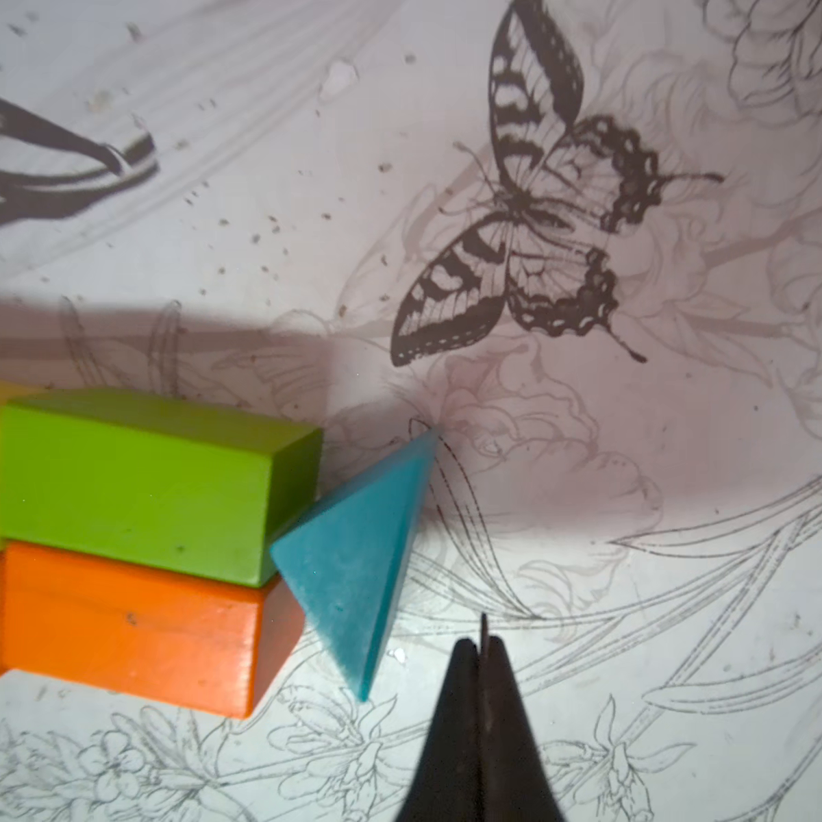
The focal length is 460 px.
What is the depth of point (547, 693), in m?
0.14
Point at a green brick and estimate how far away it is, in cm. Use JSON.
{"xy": [139, 477], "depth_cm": 10.0}
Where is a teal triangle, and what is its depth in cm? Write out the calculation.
Location: (340, 557)
Opposite edges: (280, 536), (405, 567)
Size in pixels = sqrt((405 - 280)^2 + (567 - 536)^2) = 129 px
Actual size ≈ 2.9 cm
Distance = focal length * actual size / size in pixels = 460 * 2.9 / 129 = 10.3 cm
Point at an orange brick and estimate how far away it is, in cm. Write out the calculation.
Location: (184, 640)
Opposite edges: (139, 696), (157, 569)
Size in pixels = sqrt((157 - 139)^2 + (696 - 569)^2) = 128 px
Actual size ≈ 2.9 cm
Distance = focal length * actual size / size in pixels = 460 * 2.9 / 128 = 10.4 cm
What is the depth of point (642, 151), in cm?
11.6
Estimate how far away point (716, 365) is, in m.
0.12
